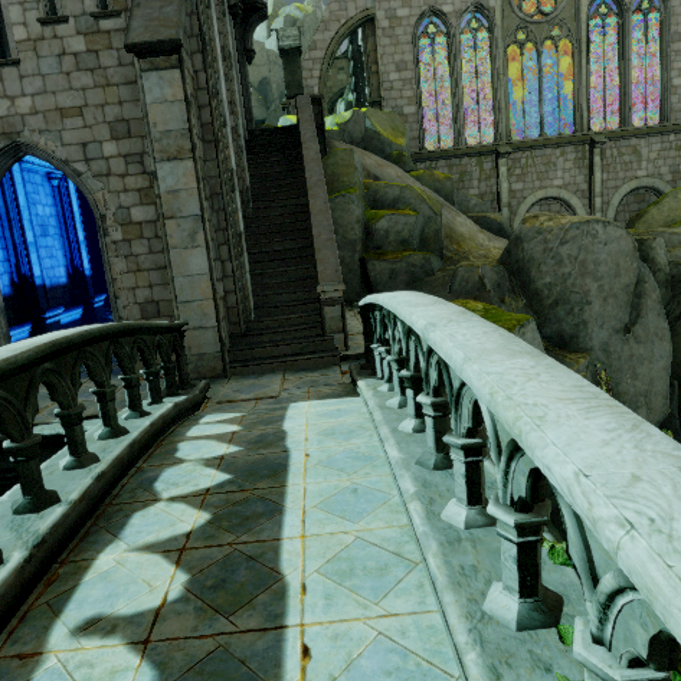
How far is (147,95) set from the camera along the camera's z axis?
7.63m

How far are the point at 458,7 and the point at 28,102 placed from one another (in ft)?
72.6

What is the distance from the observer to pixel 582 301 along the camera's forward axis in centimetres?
1020

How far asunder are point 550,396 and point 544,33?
28.5 meters

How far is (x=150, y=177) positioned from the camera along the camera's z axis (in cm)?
892

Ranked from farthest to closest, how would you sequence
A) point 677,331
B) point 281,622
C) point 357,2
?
point 357,2, point 677,331, point 281,622

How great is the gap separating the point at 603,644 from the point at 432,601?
135 centimetres

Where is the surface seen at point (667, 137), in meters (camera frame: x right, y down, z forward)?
(17.00, -10.70, 24.44)

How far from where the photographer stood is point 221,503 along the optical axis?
12.6 ft

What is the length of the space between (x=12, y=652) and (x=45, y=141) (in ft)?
30.4

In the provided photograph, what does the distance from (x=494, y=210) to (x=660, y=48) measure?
461 inches

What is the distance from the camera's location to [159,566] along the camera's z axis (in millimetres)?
3146

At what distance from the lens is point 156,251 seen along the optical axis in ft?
30.4

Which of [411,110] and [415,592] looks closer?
[415,592]

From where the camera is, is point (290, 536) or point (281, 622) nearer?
point (281, 622)

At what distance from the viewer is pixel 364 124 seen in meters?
19.3

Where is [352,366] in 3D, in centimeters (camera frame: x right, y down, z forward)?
(17, 41, 783)

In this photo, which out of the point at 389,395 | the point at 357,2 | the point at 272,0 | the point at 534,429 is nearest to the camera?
the point at 534,429

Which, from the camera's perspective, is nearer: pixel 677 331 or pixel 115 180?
pixel 115 180

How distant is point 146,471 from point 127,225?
635 cm

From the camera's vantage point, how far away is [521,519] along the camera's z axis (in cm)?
209

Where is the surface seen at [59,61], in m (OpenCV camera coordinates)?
(-5.51, -5.48, 8.29)

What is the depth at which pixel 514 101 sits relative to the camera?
40614mm
